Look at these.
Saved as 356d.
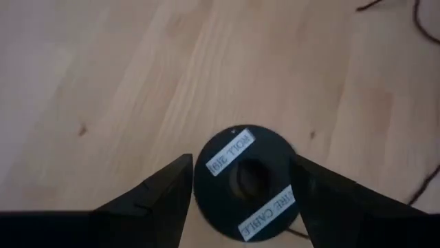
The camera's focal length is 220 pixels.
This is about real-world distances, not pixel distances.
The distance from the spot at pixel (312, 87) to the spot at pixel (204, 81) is 9 centimeters.
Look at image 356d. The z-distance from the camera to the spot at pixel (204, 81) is 18 centimeters.
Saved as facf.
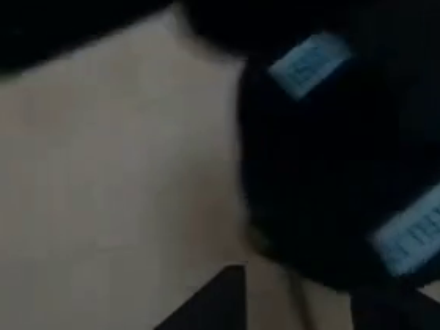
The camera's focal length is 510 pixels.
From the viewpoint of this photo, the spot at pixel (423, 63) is 10 centimeters away.
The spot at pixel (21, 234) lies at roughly 13 centimeters from the camera.
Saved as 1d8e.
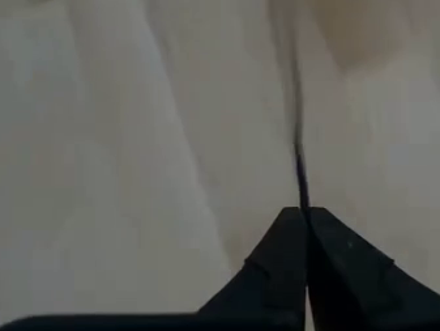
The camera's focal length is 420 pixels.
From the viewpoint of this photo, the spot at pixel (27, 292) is 23 centimeters away.
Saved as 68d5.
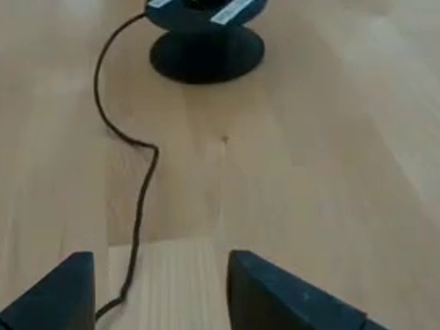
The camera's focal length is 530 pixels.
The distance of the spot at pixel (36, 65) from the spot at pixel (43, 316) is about 27 centimeters.
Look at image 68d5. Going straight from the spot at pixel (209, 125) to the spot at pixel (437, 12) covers 17 centimeters.
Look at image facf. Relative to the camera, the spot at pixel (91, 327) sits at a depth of 12 centimeters.
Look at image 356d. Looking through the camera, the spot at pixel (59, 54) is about 18 centimeters away.
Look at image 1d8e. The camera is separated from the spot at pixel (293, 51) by 22 centimeters.
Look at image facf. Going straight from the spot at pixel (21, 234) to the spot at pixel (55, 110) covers 3 centimeters.
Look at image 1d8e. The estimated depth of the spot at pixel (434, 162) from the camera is 20 centimeters.
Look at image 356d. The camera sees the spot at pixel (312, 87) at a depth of 19 centimeters.
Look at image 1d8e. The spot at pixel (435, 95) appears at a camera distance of 20 centimeters.
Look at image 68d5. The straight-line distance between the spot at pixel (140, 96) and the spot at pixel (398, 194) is 14 centimeters.
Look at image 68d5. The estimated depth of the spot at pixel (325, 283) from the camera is 20 centimeters.
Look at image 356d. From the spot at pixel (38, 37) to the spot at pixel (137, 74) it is 9 centimeters.
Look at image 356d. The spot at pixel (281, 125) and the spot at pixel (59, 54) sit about 19 centimeters from each other.
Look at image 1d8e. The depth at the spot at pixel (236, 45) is 23 centimeters.
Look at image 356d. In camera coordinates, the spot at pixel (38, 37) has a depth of 18 centimeters.
